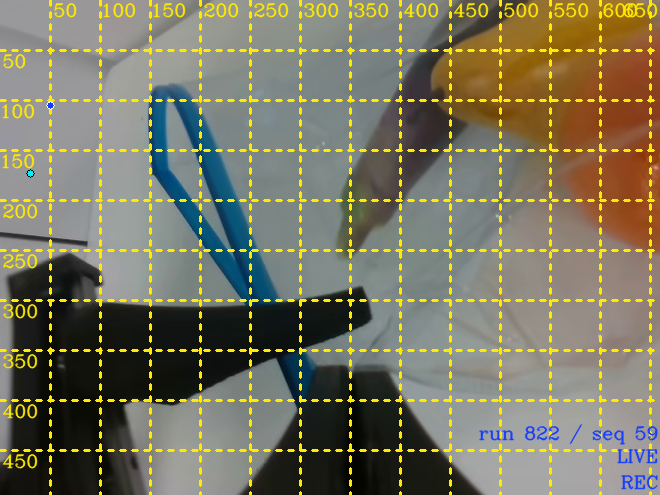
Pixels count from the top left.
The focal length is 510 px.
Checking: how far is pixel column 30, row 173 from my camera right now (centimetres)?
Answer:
I'd say 58.7 cm.
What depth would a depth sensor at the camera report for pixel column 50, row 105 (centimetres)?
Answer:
It's roughly 60.5 cm from the lens.
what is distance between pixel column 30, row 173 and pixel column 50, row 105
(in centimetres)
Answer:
They're about 8.4 cm apart.
